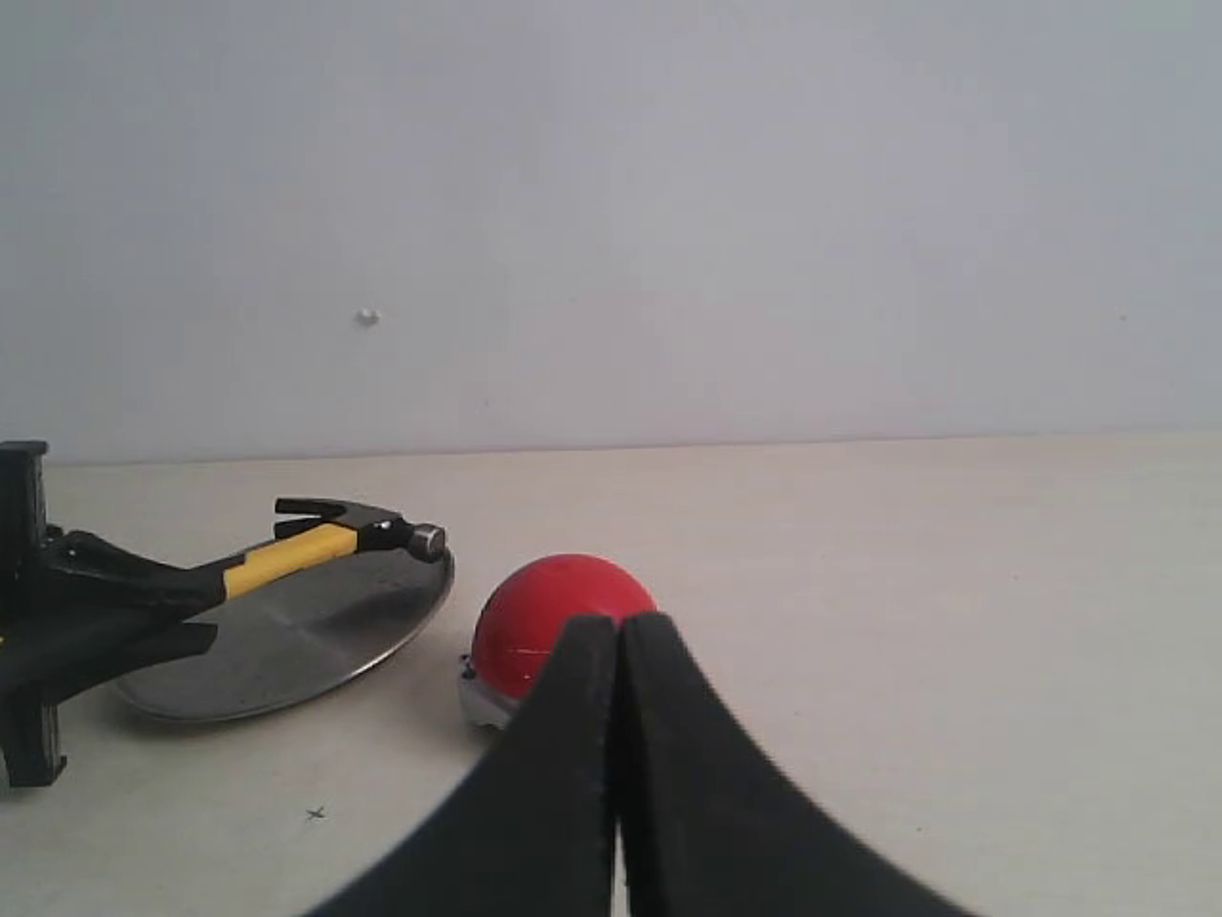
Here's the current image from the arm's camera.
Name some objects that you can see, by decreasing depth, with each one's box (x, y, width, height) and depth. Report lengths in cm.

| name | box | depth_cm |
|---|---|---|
| dark gray plate | [115, 550, 339, 172] | 58.2 |
| red ball | [472, 554, 183, 145] | 42.5 |

